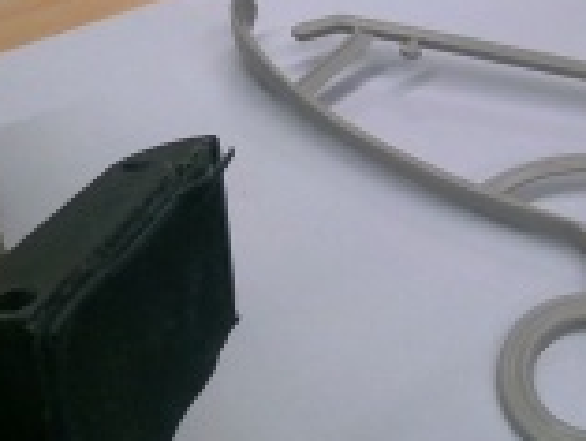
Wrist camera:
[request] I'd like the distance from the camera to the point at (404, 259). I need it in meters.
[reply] ~0.312 meters
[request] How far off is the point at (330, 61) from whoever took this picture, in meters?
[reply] ~0.377 meters
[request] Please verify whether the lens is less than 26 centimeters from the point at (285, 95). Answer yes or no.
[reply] no
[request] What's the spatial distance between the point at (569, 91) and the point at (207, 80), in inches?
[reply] ~6.9 inches
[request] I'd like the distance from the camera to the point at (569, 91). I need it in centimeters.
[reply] ~37.0 centimeters
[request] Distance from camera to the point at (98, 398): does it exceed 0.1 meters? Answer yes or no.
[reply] no
